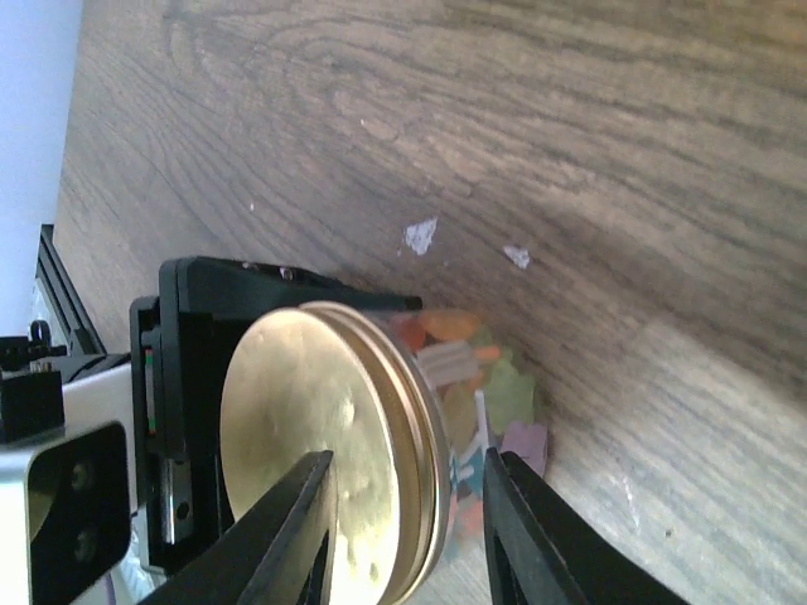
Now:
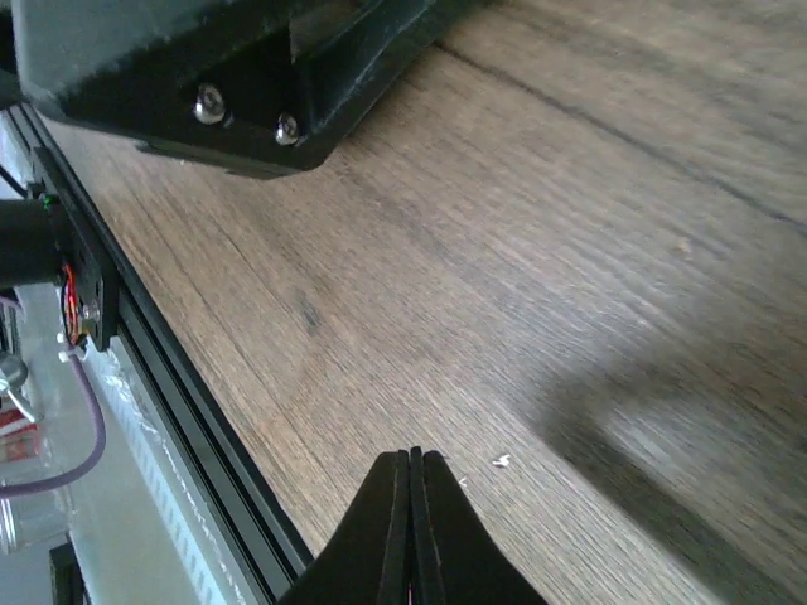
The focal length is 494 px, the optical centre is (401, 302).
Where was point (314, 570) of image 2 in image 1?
on the gripper
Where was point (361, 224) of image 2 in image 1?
hidden
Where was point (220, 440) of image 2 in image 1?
out of view
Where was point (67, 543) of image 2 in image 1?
out of view
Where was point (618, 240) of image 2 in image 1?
out of view
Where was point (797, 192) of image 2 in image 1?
out of view
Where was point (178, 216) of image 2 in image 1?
hidden
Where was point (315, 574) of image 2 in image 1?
on the gripper
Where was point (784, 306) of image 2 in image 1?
out of view
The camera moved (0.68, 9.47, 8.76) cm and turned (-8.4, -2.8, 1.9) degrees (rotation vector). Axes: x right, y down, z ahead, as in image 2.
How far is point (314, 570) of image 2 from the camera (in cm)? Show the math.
Match in image 1: it moves with the camera, so can't triangulate
Depth ≈ 5.5 cm
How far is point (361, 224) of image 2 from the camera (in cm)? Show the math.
Match in image 1: hidden, so can't triangulate
Depth ≈ 13.9 cm
